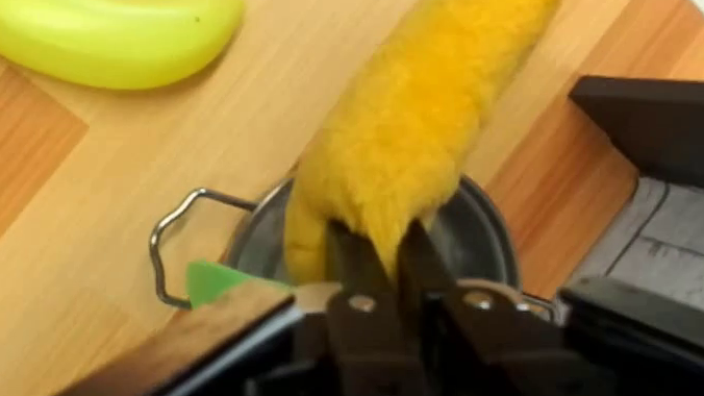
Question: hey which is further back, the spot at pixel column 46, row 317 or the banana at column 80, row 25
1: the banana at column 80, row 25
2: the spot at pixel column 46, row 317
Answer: 2

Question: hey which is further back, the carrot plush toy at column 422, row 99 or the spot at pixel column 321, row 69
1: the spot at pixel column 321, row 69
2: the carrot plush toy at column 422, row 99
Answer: 1

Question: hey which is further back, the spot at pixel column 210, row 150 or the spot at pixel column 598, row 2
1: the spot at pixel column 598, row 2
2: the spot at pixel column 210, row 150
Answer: 1

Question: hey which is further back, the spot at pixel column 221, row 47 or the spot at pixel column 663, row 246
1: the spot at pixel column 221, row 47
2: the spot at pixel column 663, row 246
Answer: 2

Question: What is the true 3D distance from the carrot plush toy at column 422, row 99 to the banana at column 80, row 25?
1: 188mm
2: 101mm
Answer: 2

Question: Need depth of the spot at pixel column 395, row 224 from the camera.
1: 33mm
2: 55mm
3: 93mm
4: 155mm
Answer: 4

